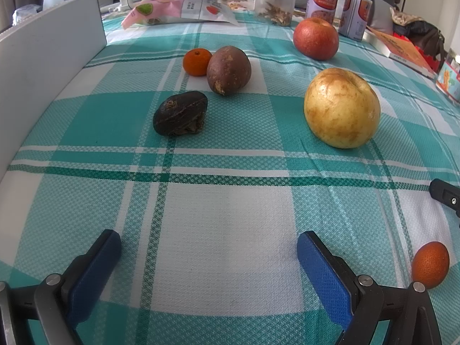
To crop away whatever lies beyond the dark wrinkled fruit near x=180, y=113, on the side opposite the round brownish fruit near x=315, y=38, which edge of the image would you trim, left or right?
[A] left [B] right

[A] left

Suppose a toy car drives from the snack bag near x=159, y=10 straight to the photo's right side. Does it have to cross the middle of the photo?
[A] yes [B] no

[A] yes

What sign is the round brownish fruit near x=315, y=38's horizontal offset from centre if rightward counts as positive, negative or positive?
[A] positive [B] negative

[A] positive

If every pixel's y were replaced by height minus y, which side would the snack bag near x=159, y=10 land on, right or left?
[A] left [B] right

[A] left

